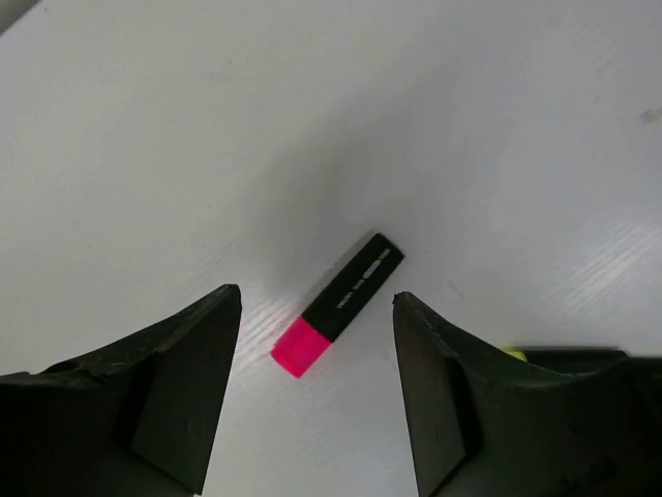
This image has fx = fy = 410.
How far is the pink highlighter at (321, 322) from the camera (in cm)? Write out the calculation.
Physical size: about 10.3 cm
Edges: (283, 366), (392, 244)
Apparent size = sqrt((392 - 283)^2 + (366 - 244)^2) = 164 px
Distance = focal length * physical size / apparent size = 410 * 10.3 / 164 = 25.8 cm
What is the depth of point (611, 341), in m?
0.27
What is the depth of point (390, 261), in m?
0.26
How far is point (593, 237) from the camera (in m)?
0.27
